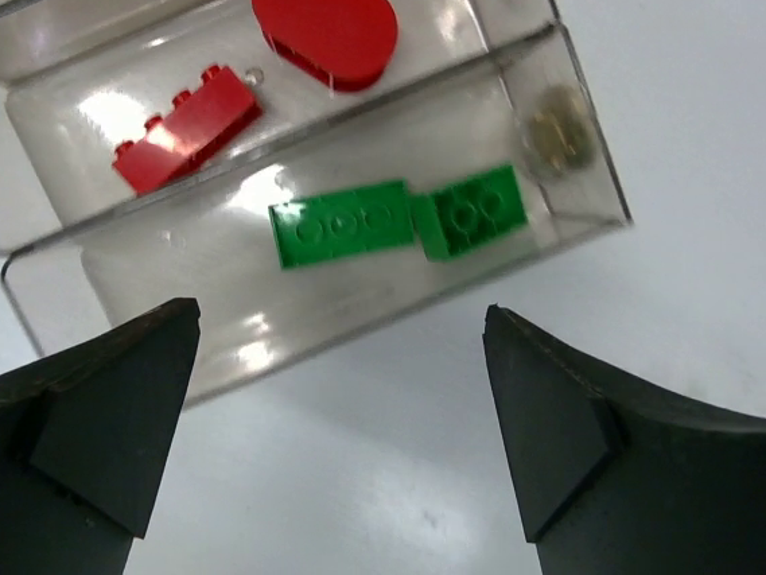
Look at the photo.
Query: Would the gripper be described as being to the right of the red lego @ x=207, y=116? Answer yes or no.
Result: yes
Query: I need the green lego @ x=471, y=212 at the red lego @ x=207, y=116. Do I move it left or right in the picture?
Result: left
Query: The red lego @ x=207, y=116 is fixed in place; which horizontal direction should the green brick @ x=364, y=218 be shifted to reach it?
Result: left
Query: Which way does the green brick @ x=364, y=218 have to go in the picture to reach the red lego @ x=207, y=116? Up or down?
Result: up
